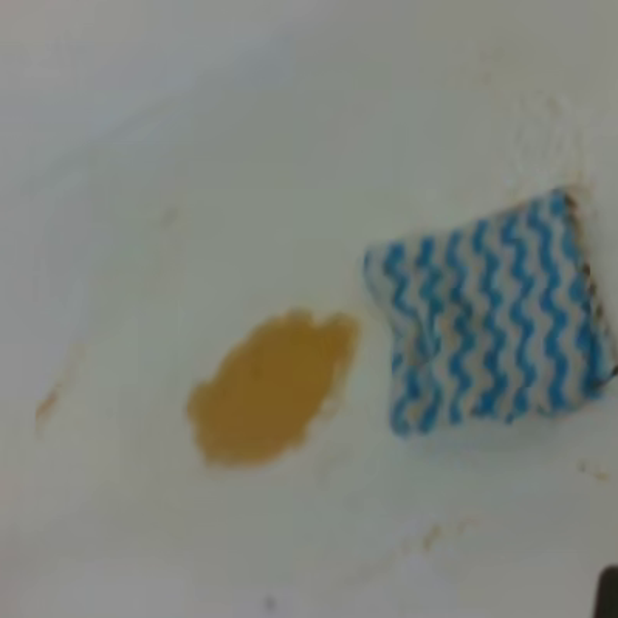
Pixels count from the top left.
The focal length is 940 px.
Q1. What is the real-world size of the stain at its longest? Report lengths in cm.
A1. 10 cm

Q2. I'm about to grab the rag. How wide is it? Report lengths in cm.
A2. 9 cm

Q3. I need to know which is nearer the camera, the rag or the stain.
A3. The rag

